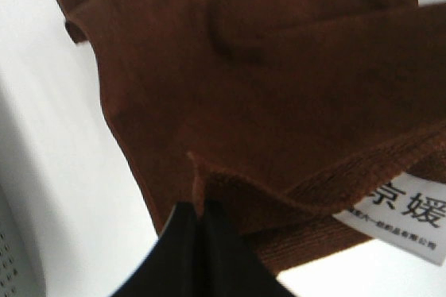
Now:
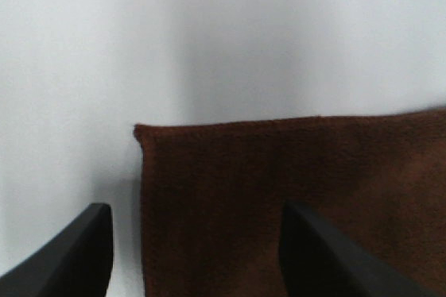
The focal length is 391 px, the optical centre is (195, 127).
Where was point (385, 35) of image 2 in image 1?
out of view
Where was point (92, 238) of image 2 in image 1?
on the gripper
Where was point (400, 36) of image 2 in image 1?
out of view
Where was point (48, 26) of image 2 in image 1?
out of view
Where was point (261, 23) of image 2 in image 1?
out of view
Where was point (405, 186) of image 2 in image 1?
out of view
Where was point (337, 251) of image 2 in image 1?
on the gripper
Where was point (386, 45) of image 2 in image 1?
out of view
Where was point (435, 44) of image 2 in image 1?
out of view
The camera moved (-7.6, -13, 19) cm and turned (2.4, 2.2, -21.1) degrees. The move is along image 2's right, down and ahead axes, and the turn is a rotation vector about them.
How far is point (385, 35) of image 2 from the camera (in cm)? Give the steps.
Same point in image 1: out of view, so can't triangulate
Depth by eye ≈ 16.0 cm
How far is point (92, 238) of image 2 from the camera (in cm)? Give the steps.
Same point in image 1: it moves with the camera, so can't triangulate
Depth by eye ≈ 9.9 cm
